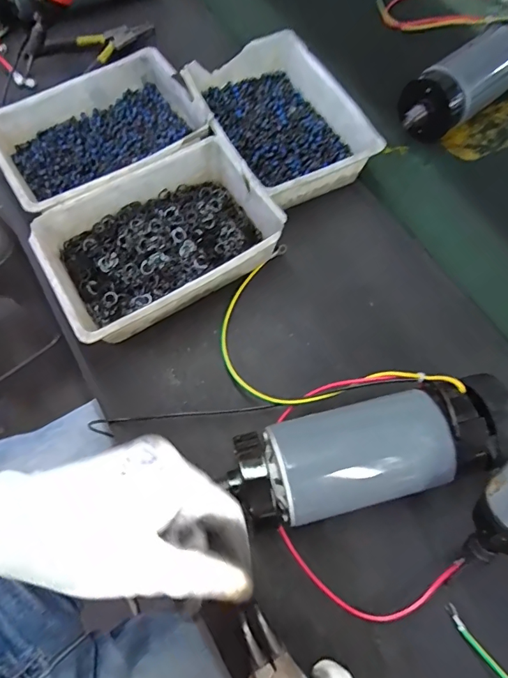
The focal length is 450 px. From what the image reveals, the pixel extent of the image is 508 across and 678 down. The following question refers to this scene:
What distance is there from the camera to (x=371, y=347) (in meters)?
0.42

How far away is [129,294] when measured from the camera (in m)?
0.42

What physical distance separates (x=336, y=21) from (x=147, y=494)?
79.0 cm

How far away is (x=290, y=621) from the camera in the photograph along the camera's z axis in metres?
0.33

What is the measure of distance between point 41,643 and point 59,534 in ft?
0.96

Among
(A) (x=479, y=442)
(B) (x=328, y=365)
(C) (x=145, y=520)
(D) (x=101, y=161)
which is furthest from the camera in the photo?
(D) (x=101, y=161)

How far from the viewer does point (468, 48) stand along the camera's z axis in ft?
1.74

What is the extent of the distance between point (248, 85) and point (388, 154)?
0.19 metres

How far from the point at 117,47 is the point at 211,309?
400mm

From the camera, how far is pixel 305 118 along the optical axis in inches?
20.40

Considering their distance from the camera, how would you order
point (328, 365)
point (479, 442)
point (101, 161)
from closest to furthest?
point (479, 442)
point (328, 365)
point (101, 161)

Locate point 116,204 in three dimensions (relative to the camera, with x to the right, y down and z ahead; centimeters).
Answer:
(-13.5, -13.1, 44.2)

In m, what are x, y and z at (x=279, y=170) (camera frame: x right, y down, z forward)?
(0.028, -0.185, 0.495)

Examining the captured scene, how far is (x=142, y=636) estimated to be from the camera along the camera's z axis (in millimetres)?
482

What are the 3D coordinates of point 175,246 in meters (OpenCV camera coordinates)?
(-0.075, -0.089, 0.434)

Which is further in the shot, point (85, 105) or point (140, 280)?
point (85, 105)

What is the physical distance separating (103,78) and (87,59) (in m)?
0.13

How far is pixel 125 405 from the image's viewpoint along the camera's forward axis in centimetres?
38.7

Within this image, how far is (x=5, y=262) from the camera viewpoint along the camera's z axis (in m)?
0.80

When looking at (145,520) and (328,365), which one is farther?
(328,365)

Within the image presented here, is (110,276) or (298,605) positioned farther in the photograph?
(110,276)

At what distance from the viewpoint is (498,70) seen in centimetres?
53.9

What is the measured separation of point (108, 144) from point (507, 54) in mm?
484
